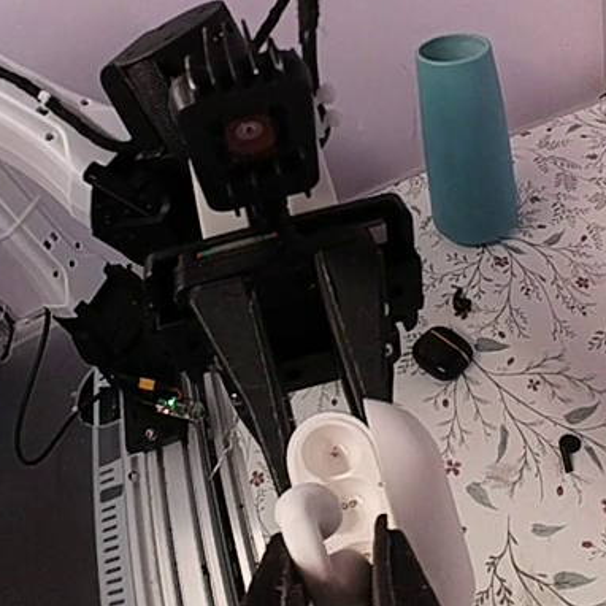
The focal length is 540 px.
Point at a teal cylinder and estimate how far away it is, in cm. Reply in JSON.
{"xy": [465, 132], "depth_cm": 47.9}
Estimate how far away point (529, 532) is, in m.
0.360
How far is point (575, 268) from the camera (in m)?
0.516
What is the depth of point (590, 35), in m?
0.700
